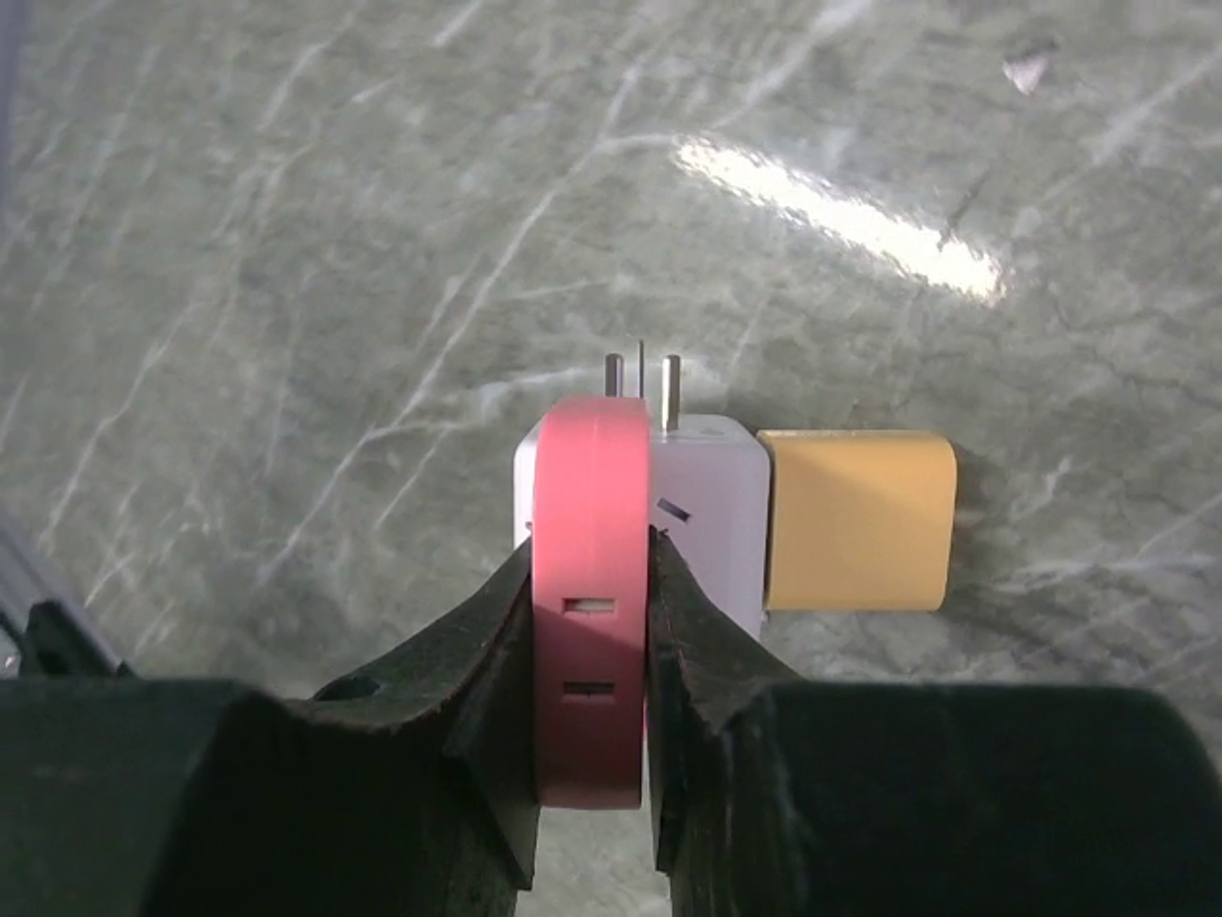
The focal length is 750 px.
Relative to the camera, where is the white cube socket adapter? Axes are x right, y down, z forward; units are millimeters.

(20, 4, 173)

